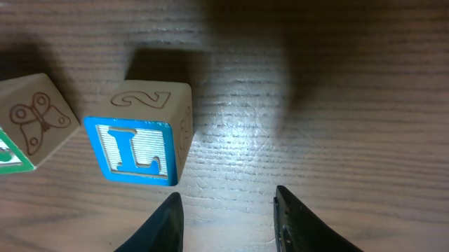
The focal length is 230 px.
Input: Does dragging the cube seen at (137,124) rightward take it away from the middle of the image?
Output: no
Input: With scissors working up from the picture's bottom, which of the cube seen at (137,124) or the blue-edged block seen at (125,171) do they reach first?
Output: the blue-edged block
